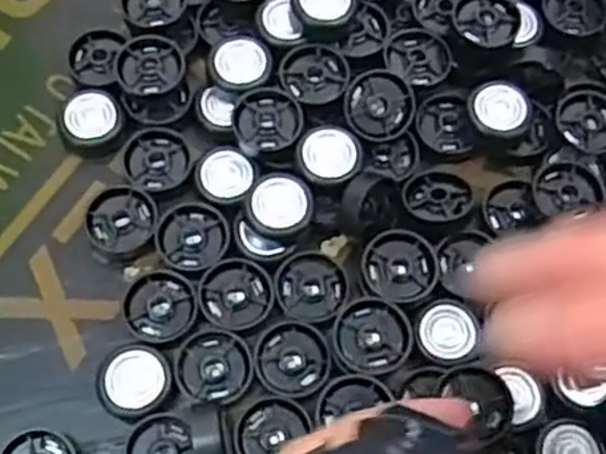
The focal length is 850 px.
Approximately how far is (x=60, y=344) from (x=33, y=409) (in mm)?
22

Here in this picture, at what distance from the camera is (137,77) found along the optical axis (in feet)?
0.982

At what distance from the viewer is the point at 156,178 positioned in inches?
11.64

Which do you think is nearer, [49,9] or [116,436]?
[116,436]

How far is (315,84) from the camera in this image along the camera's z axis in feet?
0.990

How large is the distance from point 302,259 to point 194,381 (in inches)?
2.12

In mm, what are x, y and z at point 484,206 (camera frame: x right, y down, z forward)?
(63, -7, 296)

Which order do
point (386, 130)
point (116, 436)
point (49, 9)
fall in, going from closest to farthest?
1. point (116, 436)
2. point (386, 130)
3. point (49, 9)

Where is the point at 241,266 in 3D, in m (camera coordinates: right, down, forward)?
(-0.021, 0.013, 0.283)

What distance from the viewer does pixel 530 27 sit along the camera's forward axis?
0.314 m

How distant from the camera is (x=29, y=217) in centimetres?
29.5

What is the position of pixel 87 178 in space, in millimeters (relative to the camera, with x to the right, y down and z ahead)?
(-77, -17, 302)

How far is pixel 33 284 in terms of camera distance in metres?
0.286

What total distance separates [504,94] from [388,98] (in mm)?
40

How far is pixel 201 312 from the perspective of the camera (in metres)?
0.277

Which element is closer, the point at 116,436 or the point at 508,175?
the point at 116,436

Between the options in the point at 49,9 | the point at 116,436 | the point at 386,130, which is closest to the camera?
the point at 116,436

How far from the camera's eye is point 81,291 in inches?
11.26

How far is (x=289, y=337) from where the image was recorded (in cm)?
27.5

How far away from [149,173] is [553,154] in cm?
14.4

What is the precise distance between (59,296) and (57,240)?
0.065 feet

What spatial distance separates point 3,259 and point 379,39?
0.154 metres

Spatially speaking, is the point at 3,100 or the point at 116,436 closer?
the point at 116,436
